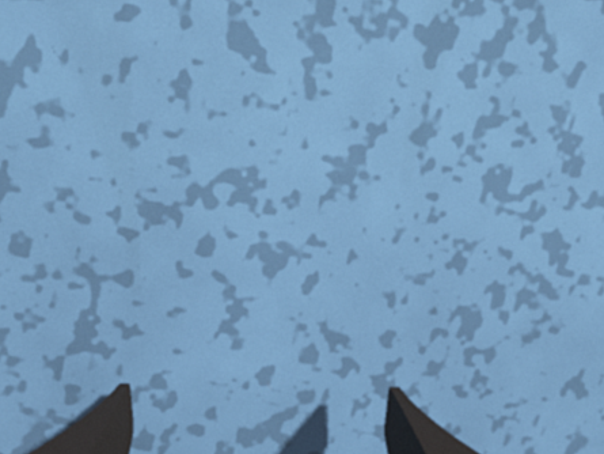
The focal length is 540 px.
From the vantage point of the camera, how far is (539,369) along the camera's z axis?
0.724 feet

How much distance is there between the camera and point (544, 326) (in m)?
0.216

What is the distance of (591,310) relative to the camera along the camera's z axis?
0.717ft

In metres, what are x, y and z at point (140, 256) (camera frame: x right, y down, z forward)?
(-0.053, 0.009, 0.172)

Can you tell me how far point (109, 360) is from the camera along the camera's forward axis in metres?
0.180

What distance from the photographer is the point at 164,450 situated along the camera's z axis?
194mm

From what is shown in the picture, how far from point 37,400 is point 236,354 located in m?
0.068

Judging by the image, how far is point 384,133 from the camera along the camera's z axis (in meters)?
0.180

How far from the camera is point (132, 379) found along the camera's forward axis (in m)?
0.183

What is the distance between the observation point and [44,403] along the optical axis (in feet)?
0.586

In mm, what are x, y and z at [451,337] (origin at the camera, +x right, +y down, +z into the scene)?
(55, 41, 208)

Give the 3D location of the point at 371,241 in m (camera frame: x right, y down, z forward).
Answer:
(0.024, 0.005, 0.189)

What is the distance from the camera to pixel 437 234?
0.638ft

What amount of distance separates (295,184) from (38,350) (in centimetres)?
10.0

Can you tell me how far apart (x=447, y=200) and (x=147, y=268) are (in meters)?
0.105
